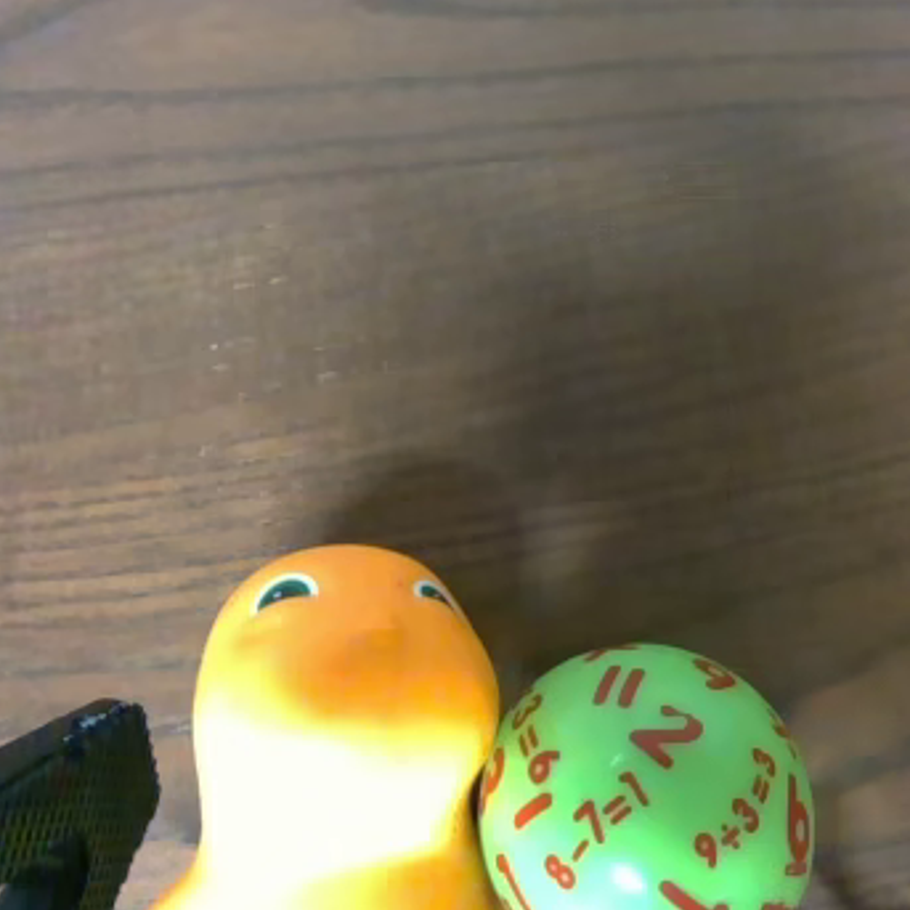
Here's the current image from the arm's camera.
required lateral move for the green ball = right
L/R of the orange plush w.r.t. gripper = left
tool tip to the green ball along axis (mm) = 34
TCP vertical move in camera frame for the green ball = down
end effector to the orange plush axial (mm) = 50
